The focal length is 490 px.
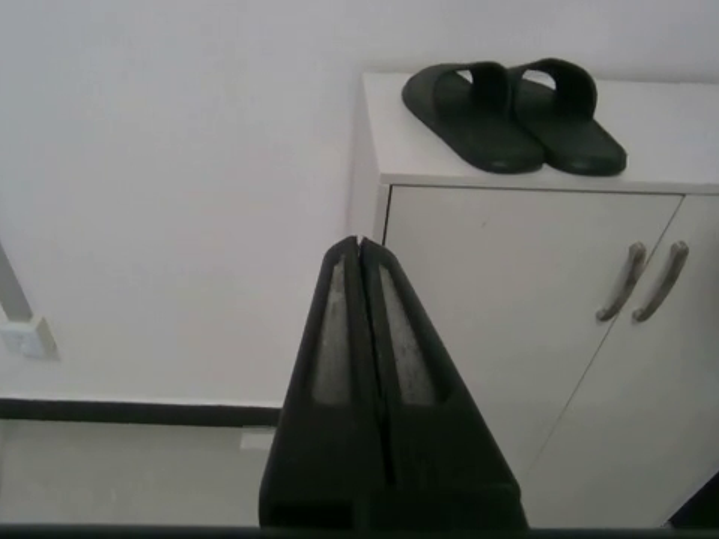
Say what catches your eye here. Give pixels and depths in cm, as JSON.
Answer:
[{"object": "black slippers", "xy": [517, 114], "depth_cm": 42.0}]

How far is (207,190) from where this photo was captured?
616 millimetres

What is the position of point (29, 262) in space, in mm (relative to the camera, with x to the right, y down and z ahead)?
(-477, -10, 660)

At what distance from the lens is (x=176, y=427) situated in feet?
2.936

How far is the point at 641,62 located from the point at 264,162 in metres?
0.453

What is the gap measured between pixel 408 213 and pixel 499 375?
0.224 meters

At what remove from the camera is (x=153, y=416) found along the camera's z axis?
87.8cm

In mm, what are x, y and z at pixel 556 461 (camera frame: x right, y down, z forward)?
(242, 238, 614)

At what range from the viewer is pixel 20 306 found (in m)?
0.698

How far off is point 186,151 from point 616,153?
0.457 m

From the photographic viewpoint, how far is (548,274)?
413mm

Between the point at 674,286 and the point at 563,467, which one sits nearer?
the point at 674,286

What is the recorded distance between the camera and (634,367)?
0.502m

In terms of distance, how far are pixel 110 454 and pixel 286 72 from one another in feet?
2.428

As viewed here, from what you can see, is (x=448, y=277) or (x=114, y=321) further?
(x=114, y=321)

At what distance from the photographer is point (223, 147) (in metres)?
0.583

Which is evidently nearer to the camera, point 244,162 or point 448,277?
point 448,277

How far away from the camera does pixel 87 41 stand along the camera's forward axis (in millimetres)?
497
